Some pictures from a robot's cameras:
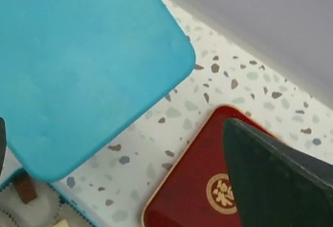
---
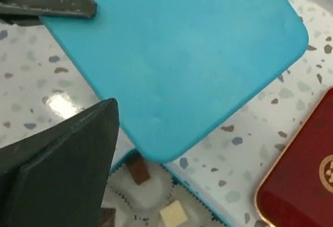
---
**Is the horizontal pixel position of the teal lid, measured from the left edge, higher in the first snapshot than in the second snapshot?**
no

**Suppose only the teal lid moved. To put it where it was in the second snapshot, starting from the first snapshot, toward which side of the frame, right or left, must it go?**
right

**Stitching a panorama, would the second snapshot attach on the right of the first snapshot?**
no

